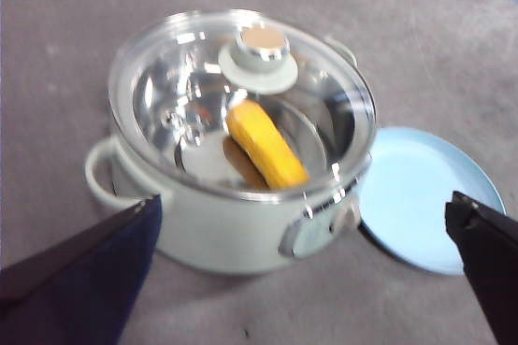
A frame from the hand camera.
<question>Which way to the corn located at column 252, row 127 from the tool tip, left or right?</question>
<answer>left</answer>
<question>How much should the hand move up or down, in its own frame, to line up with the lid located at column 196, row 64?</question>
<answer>29 millimeters down</answer>
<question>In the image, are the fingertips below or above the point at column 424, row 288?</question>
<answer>above</answer>
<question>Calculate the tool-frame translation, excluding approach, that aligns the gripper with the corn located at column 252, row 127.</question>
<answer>55 millimeters left and 89 millimeters down</answer>
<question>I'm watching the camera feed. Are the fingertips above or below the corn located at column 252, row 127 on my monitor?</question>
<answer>below</answer>
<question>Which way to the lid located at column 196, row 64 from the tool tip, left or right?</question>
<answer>left</answer>
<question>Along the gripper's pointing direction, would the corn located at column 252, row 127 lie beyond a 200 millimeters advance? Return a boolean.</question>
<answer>true</answer>
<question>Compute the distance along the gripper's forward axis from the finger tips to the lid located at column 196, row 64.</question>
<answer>326 millimeters</answer>
